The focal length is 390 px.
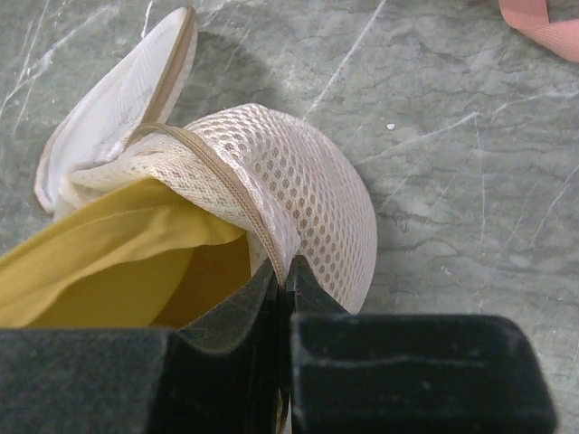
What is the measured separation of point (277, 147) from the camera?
0.153m

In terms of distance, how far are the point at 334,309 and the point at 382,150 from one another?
15.9 cm

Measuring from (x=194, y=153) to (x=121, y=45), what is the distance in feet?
0.805

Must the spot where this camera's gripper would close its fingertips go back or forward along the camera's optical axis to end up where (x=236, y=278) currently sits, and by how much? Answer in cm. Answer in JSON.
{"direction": "forward", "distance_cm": 2.2}

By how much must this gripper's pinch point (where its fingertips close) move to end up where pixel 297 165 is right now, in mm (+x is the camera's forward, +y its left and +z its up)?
(7, -4, 38)

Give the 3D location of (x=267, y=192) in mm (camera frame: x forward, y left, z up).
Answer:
(136, 8, 9)

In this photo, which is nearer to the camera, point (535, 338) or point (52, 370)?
point (52, 370)

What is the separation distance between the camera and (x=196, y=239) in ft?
0.453

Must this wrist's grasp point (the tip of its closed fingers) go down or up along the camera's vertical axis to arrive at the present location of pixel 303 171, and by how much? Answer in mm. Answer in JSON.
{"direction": "up", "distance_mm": 36}

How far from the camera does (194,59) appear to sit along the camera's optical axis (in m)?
0.290

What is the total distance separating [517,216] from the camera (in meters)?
0.198

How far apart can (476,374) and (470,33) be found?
22.8cm

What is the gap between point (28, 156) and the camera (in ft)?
1.212

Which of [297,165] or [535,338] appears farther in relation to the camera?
[535,338]

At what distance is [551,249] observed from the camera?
19.1cm

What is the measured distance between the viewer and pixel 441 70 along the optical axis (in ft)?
0.708

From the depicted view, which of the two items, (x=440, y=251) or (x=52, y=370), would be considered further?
(x=440, y=251)

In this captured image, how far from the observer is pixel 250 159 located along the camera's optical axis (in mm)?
144

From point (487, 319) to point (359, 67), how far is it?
0.744 ft

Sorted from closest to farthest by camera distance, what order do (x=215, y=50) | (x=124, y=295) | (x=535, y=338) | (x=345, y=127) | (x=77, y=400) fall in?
(x=77, y=400), (x=124, y=295), (x=535, y=338), (x=345, y=127), (x=215, y=50)

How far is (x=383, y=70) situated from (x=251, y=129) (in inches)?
4.64

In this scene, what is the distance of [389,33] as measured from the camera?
22.9 cm

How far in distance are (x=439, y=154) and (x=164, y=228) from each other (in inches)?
6.07

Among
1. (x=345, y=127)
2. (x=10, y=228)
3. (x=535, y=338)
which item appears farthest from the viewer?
(x=10, y=228)

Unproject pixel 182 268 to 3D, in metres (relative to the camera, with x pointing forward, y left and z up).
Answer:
(0.155, 0.042, -0.020)

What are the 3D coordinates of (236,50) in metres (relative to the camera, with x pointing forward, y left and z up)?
(0.275, 0.037, 0.117)

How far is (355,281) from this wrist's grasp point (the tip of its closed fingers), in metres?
0.044
